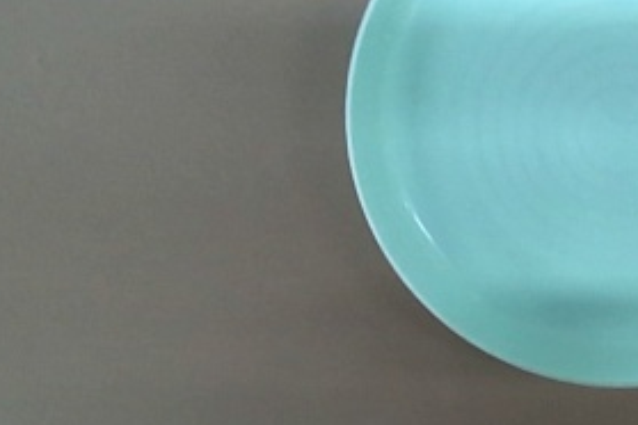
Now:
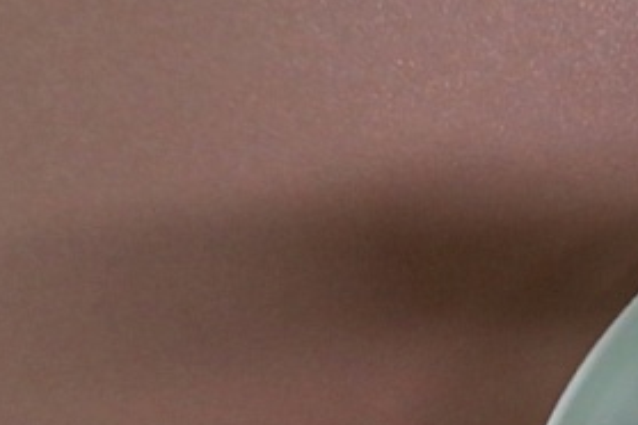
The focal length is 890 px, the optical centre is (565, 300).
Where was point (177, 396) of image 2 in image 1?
[251, 26]
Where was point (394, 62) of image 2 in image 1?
out of view
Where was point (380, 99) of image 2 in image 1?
out of view
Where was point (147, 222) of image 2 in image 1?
out of view
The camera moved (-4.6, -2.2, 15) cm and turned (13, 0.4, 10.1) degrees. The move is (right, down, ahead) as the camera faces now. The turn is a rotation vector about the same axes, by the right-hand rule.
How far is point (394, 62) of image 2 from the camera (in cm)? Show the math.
In image 1: out of view, so can't triangulate
Depth by eye: about 15.1 cm
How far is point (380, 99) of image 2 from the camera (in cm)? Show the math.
In image 1: out of view, so can't triangulate
Depth by eye: about 15.2 cm
